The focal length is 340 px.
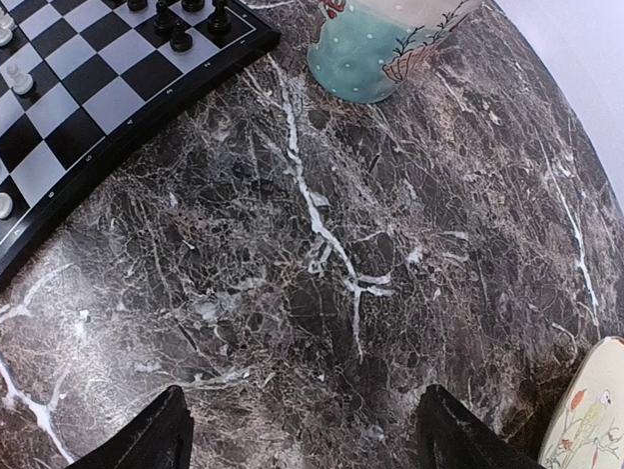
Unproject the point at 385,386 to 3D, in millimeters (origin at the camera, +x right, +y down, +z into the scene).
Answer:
(48, 97, 201)

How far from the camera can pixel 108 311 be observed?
0.171 metres

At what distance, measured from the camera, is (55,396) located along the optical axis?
150 millimetres

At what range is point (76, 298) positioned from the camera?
6.58 inches

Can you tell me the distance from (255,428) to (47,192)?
0.186 metres

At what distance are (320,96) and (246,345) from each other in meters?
0.174

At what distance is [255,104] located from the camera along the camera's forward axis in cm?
21.9

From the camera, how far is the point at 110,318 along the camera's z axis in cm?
17.1

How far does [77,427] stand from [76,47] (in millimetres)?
254

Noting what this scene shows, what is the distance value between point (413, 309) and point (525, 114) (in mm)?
241

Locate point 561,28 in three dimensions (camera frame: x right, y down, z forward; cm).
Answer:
(32.0, -26.0, 30.0)

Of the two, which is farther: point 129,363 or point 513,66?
point 513,66

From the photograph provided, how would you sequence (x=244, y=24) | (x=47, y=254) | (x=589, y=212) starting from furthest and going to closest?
(x=589, y=212)
(x=244, y=24)
(x=47, y=254)

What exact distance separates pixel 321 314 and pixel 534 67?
379mm

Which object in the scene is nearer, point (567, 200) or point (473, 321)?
point (473, 321)

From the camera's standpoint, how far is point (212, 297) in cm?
18.8

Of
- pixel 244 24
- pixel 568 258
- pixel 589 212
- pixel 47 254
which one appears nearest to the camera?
pixel 47 254

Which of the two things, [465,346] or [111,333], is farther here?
[465,346]

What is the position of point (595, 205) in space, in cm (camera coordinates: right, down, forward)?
(32.3, -3.2, 29.6)

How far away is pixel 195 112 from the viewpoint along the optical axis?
0.682 feet

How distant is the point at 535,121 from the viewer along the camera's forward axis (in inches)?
11.52

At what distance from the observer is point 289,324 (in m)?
0.196

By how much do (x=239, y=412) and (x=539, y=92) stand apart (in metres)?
0.422
